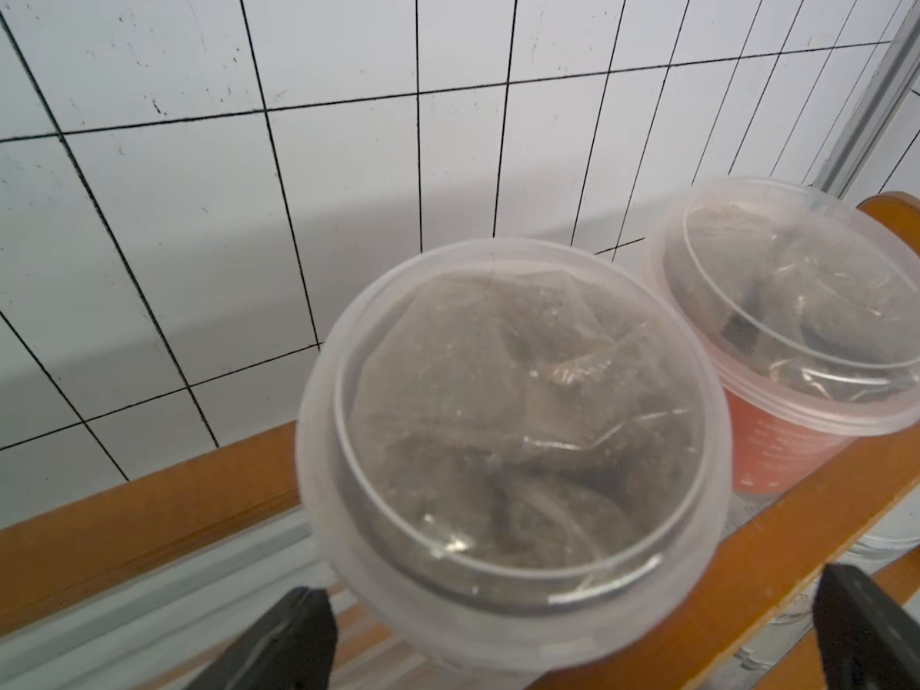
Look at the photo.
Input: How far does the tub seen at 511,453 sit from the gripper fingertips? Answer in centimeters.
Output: 3 cm
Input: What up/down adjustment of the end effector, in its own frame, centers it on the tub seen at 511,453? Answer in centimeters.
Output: 3 cm up
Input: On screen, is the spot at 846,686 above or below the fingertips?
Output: below
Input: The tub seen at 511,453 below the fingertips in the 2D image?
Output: no
